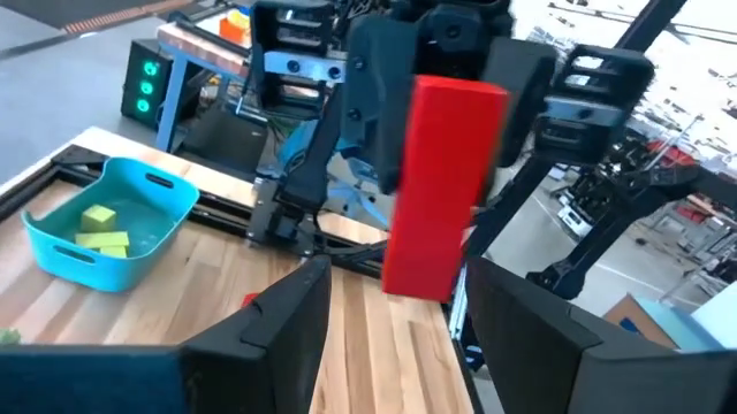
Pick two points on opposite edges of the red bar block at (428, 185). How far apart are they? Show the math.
Actual span: about 2.5 cm
Opposite edges: (401, 180), (476, 196)
Span in the image = sqrt((476 - 401)^2 + (196 - 180)^2) = 77 px
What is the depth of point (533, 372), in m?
0.07
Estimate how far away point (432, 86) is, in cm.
10.5
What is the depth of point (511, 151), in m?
0.18
